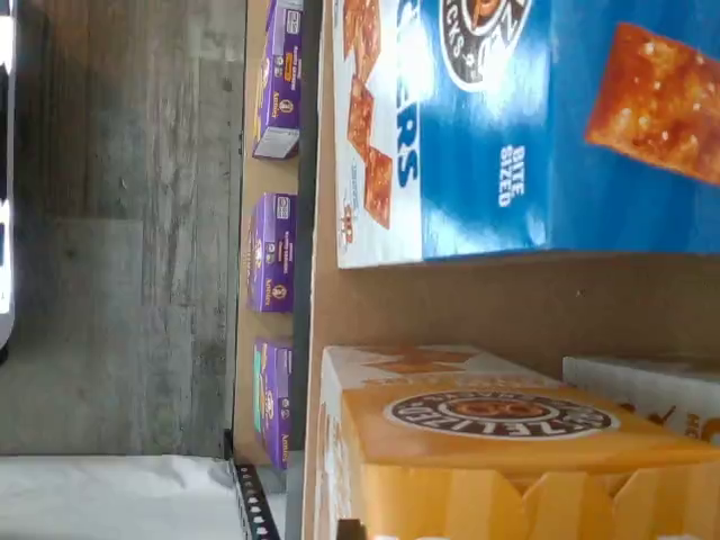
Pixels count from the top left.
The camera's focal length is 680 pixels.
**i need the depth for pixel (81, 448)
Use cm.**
98.7 centimeters

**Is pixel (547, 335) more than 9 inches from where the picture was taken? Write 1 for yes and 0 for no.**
1

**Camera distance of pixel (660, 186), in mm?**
134 millimeters

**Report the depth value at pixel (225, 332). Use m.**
1.039 meters

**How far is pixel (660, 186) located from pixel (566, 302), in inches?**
9.7 inches

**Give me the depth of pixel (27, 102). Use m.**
0.974 meters

